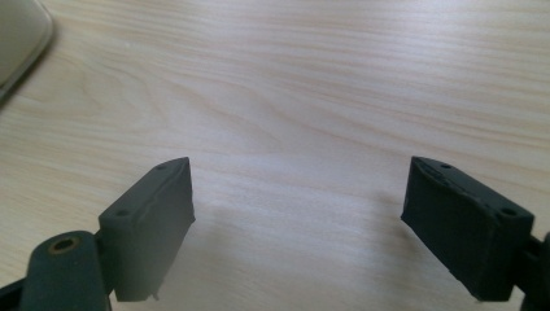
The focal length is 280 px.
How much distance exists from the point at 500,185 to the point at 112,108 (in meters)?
0.180

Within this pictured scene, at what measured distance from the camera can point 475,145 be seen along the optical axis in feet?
0.399

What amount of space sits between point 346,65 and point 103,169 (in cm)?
12.9

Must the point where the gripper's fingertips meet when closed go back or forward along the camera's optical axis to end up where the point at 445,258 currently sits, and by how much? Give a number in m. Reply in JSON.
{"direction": "back", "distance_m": 0.037}

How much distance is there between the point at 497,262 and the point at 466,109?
9.0 centimetres

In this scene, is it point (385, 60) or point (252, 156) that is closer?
point (252, 156)

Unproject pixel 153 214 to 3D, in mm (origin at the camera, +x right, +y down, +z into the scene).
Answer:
(-30, 15, 69)

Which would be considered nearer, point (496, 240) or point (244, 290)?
point (496, 240)

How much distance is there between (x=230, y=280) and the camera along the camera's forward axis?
104 millimetres

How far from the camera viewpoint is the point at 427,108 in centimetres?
13.2

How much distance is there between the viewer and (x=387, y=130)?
12.8cm

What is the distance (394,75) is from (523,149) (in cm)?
6.3

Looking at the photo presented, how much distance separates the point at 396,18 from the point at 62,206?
193mm

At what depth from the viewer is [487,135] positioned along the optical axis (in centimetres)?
12.4

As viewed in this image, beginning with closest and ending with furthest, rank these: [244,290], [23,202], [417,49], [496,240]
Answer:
[496,240]
[244,290]
[23,202]
[417,49]

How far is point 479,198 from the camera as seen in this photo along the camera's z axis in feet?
0.217

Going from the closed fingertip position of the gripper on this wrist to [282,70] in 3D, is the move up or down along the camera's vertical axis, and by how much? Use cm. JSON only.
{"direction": "up", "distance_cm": 5.1}

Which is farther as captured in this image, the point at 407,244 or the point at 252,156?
the point at 252,156

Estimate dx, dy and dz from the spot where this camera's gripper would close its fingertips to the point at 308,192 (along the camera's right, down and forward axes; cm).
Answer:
(0.5, 0.9, 0.5)

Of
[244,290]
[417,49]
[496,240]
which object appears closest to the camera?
[496,240]

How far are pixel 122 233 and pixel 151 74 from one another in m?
0.115

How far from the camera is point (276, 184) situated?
119 millimetres

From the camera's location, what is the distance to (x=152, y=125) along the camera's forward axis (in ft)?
0.449

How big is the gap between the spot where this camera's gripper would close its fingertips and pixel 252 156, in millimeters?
24

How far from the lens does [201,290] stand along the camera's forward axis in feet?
0.337

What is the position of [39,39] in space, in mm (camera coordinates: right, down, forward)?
(-132, -65, 157)

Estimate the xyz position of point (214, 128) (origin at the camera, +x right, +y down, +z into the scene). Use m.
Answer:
(-0.028, -0.012, 0.134)
